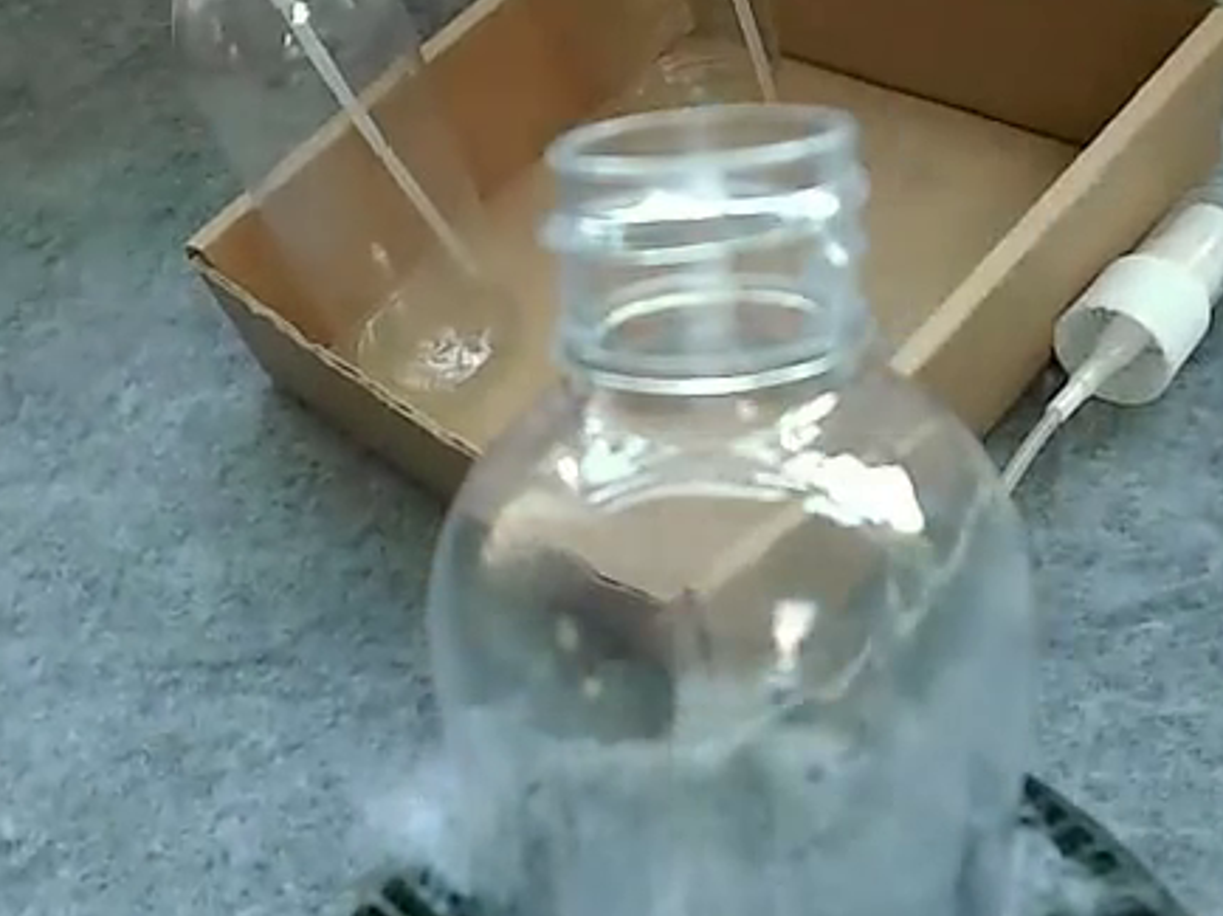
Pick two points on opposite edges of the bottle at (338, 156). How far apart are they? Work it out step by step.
Actual span ≈ 4.1 cm
Edge pixels: (248, 192), (442, 116)
Span in the image = sqrt((442 - 248)^2 + (192 - 116)^2) = 208 px
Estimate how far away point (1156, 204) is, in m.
0.241
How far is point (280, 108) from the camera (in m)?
0.234
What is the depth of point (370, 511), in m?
0.274
